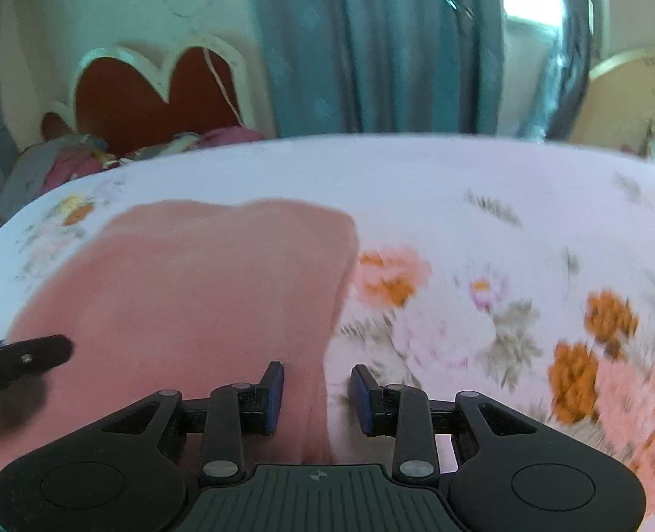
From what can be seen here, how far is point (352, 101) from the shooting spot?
3.578 feet

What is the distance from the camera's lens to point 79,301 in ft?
0.532

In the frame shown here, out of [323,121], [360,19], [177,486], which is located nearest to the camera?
[177,486]

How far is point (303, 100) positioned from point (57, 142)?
1.095m

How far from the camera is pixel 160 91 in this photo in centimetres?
112.7

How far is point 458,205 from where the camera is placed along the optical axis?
254 mm

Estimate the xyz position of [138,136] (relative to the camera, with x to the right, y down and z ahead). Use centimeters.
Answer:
(-83.7, -60.6, 124.4)

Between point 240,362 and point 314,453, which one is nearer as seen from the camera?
point 314,453

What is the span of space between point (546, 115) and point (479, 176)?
3.425 feet

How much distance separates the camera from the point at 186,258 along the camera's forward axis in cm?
19.2

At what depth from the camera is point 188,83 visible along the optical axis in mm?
1111

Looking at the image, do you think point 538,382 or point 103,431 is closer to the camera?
point 103,431

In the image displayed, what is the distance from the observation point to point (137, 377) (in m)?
0.133

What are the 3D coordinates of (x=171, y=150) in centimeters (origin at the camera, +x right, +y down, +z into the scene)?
(-58.7, -45.5, 112.1)

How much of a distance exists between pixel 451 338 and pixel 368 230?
10.5 centimetres

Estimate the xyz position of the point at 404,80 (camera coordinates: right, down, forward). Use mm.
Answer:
(273, -651, 1008)

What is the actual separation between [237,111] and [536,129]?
1152mm

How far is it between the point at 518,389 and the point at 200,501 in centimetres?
15.1

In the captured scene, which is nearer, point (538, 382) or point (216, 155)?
point (538, 382)

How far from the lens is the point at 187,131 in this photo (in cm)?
123.3

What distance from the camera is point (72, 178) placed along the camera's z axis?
1.009 metres

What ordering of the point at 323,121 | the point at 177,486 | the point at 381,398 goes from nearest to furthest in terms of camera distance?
the point at 177,486 → the point at 381,398 → the point at 323,121

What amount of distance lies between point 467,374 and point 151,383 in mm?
153
